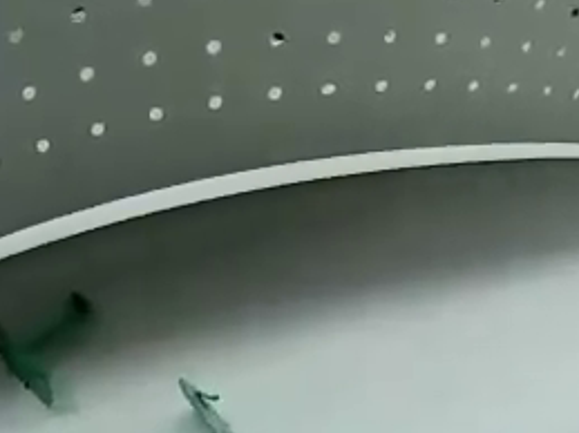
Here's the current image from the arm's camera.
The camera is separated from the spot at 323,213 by 0.22 m.
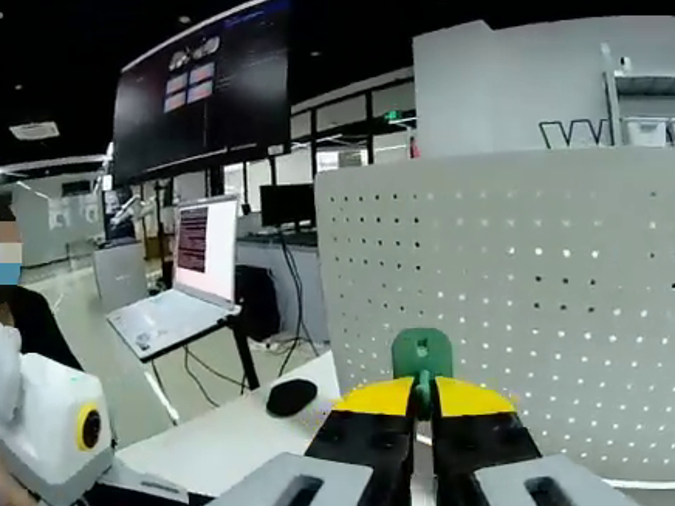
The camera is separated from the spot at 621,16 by 1.33 m.
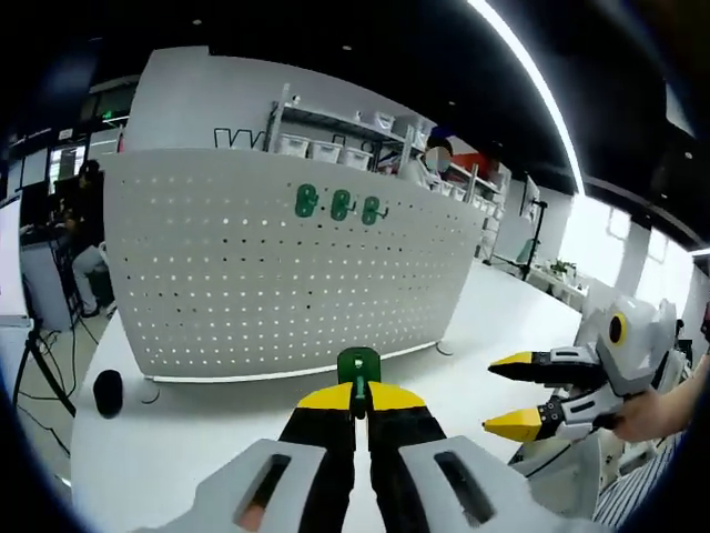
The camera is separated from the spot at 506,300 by 1.06 m.
